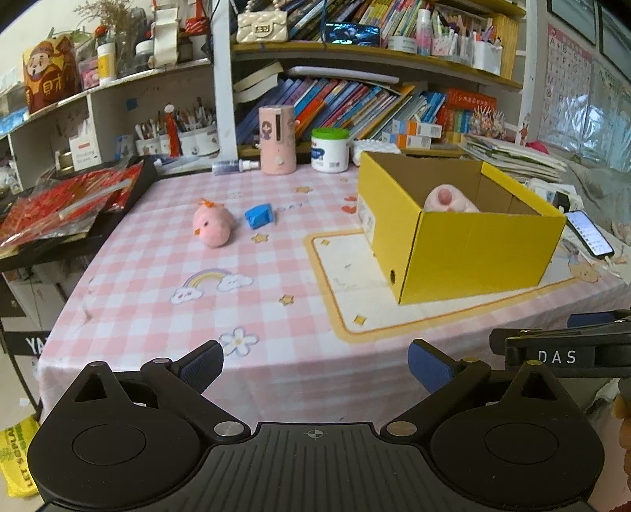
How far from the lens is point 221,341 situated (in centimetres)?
28.1

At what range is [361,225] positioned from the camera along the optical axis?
462 millimetres

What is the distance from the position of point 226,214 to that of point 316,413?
12.15 inches

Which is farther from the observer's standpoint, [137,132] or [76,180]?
[137,132]

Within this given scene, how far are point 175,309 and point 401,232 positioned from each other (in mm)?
268

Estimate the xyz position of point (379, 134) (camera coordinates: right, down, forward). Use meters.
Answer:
(0.187, -0.410, 0.797)

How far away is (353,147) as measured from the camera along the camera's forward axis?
70.7cm

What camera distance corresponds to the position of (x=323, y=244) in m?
0.426

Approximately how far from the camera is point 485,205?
46.0cm

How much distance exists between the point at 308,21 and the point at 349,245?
0.625 meters

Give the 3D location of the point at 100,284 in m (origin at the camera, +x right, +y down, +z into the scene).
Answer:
(-0.312, 0.018, 0.342)

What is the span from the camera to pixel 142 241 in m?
0.435

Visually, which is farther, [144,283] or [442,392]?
[144,283]

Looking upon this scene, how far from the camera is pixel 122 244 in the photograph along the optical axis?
1.405 feet

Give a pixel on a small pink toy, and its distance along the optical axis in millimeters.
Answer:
(213, 227), 393 millimeters

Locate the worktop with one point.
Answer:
[166, 299]

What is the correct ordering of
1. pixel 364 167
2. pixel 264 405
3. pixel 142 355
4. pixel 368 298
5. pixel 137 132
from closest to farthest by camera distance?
pixel 142 355 → pixel 264 405 → pixel 368 298 → pixel 364 167 → pixel 137 132

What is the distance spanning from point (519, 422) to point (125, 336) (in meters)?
0.346

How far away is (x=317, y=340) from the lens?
0.286 m
